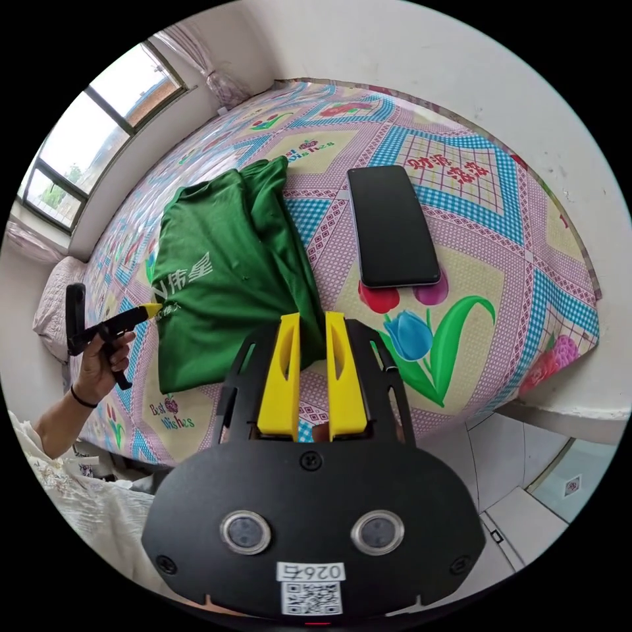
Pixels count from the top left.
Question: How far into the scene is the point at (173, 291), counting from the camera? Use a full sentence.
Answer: Looking through the camera, the point at (173, 291) is about 21.8 cm away.

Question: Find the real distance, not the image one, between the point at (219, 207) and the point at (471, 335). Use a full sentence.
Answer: The actual distance between the point at (219, 207) and the point at (471, 335) is close to 34.9 cm.

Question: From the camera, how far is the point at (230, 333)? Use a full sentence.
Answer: The distance from the camera to the point at (230, 333) is 18.3 cm.

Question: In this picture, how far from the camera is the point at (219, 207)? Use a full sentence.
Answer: The estimated depth of the point at (219, 207) from the camera is 23.0 cm.

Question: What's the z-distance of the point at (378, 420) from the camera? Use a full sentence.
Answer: The point at (378, 420) is at a depth of 6.1 cm.

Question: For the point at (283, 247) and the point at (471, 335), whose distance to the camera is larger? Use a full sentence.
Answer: In this photo, of the point at (283, 247) and the point at (471, 335), the more distant one is the point at (283, 247).

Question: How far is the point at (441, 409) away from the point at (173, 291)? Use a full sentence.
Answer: Between the point at (441, 409) and the point at (173, 291), the distance is 34.0 cm.

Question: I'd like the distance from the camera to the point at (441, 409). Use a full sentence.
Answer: The point at (441, 409) sits 11.7 cm from the camera.

